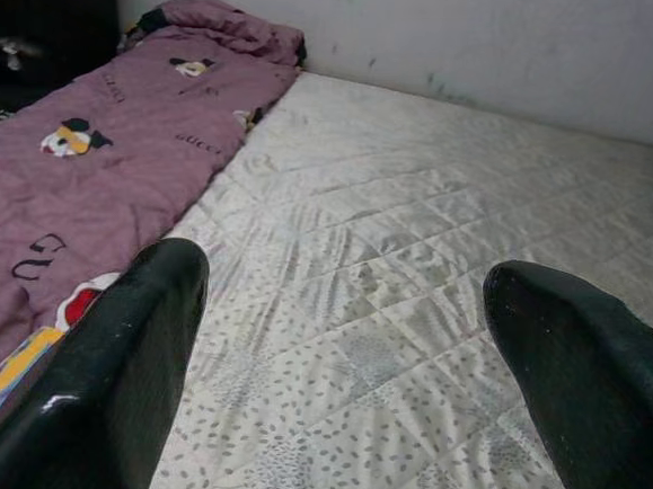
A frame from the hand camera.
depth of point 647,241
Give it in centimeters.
From where the picture was taken, point 647,241 is about 90.9 cm away.

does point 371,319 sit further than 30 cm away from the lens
Yes.

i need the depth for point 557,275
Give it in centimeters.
The estimated depth of point 557,275 from the camera is 8.6 cm.

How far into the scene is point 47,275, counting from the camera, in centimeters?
Looking through the camera, point 47,275 is about 53.5 cm away.

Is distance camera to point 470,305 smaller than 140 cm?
Yes.

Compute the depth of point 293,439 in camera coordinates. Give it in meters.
Point 293,439 has a depth from the camera of 0.455 m.

